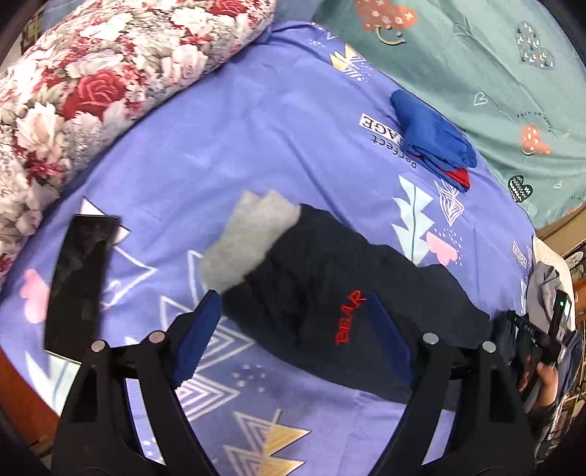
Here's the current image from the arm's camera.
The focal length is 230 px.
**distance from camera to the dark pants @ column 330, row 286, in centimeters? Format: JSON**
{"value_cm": 20.4}

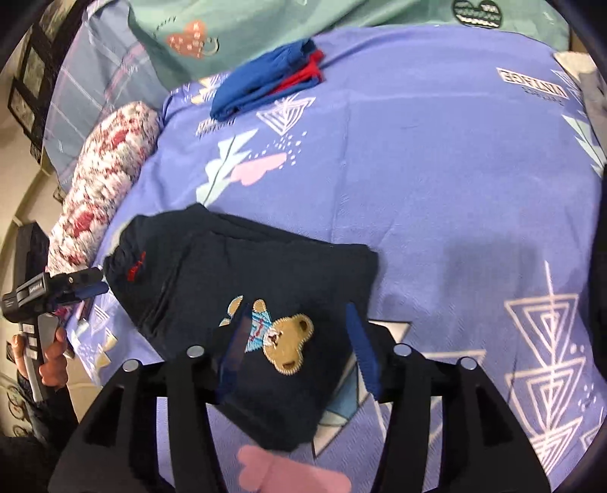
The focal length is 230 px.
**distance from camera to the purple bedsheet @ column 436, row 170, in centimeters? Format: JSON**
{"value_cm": 18.4}

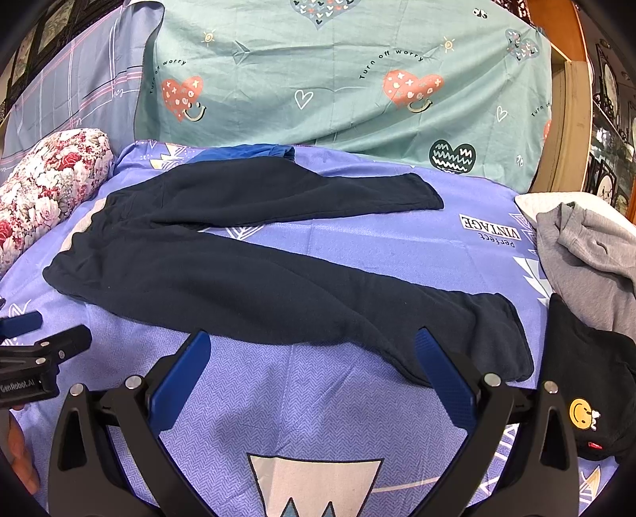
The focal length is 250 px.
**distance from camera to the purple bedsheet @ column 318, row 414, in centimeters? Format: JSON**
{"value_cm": 14.9}

